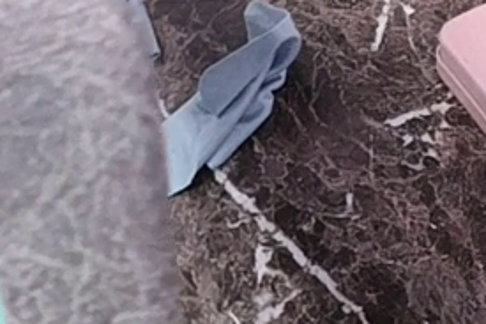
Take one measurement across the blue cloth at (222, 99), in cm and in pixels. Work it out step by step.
True size ≈ 4.0 cm
Endpoints: (201, 84), (258, 125)
Apparent size = sqrt((258 - 201)^2 + (125 - 84)^2) = 70 px
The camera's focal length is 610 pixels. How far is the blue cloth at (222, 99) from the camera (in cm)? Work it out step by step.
Distance from the camera = focal length * true size / apparent size = 610 * 4.0 / 70 = 34.9 cm
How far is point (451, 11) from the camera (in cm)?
33.0
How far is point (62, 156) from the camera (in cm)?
5.0
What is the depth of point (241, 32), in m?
0.378
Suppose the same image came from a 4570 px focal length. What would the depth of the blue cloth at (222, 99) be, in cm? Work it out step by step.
Distance from the camera = focal length * true size / apparent size = 4570 * 4.0 / 70 = 261.1 cm
